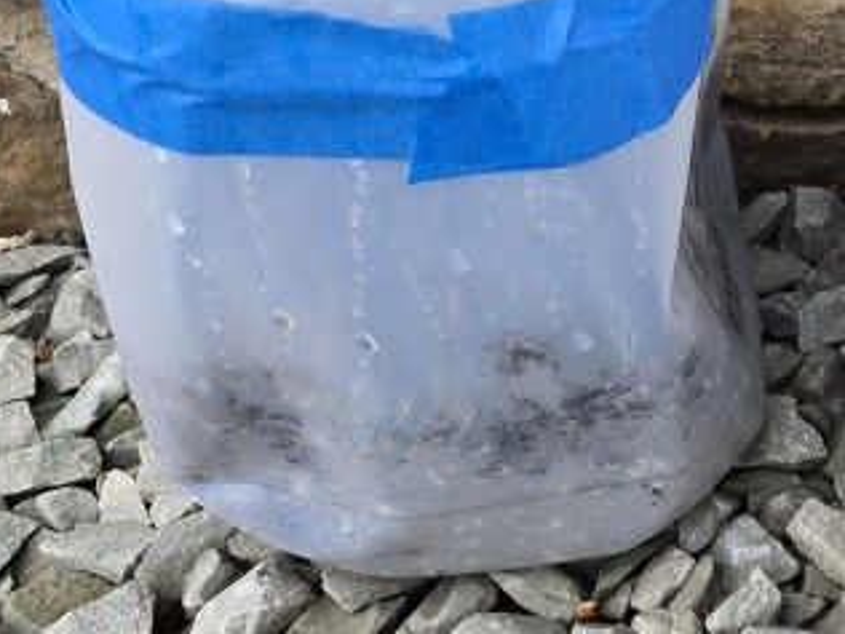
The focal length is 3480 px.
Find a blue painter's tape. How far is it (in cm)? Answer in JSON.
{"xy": [391, 70], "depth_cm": 76.7}
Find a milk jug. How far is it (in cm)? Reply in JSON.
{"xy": [407, 86], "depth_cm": 76.7}
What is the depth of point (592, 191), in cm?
79.7
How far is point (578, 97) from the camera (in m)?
0.776
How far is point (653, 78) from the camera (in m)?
0.787
